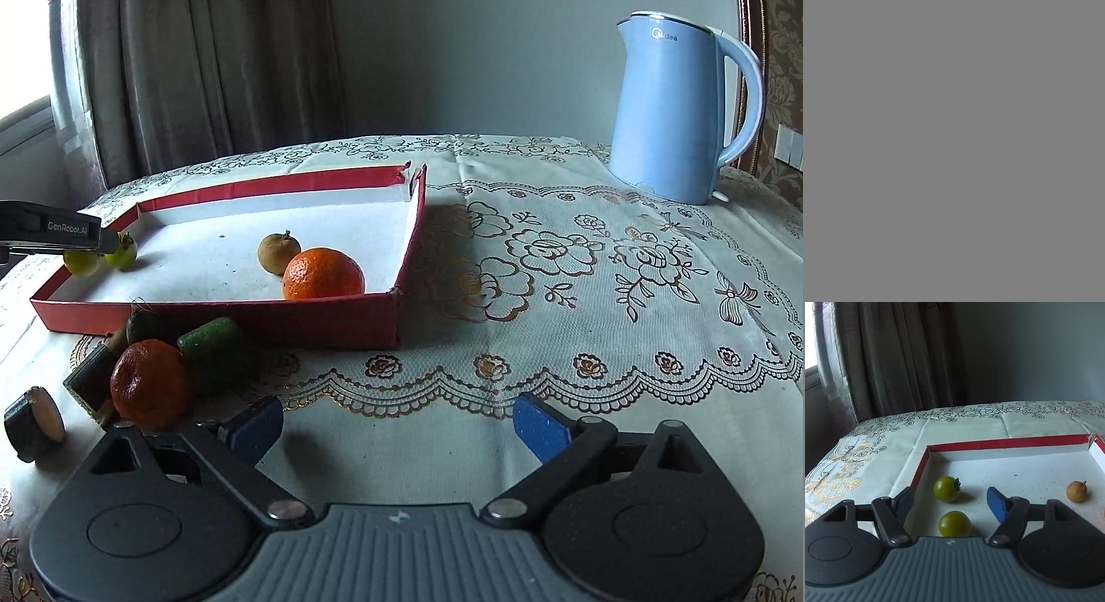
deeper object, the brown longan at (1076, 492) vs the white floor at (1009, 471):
The white floor.
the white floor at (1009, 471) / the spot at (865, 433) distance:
0.406 metres.
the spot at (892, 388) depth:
0.658 metres.
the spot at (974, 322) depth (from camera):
0.886 metres.
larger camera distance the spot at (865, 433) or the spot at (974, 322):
The spot at (974, 322).
